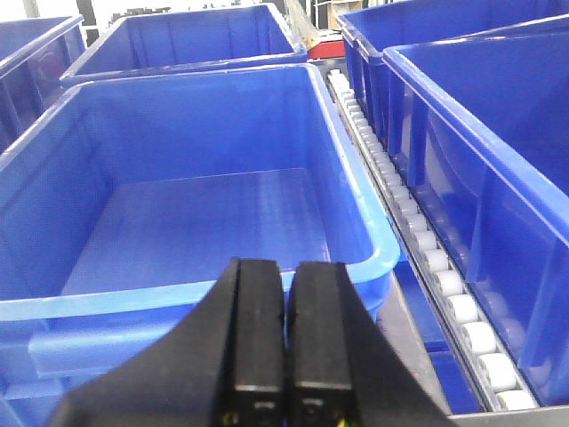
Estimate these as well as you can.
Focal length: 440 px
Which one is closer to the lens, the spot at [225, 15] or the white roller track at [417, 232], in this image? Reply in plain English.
Looking at the spot at [225, 15] and the white roller track at [417, 232], the camera sits closer to the white roller track at [417, 232].
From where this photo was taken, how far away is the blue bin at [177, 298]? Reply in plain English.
The distance from the camera to the blue bin at [177, 298] is 234 mm.
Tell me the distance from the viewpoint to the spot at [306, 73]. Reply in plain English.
The spot at [306, 73] appears at a camera distance of 576 mm.
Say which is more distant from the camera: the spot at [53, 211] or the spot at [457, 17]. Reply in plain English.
In this photo, of the spot at [53, 211] and the spot at [457, 17], the more distant one is the spot at [457, 17].
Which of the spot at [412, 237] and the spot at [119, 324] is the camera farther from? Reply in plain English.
Looking at the spot at [412, 237] and the spot at [119, 324], the one further back is the spot at [412, 237].
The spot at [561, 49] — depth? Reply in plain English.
The spot at [561, 49] sits 616 mm from the camera.
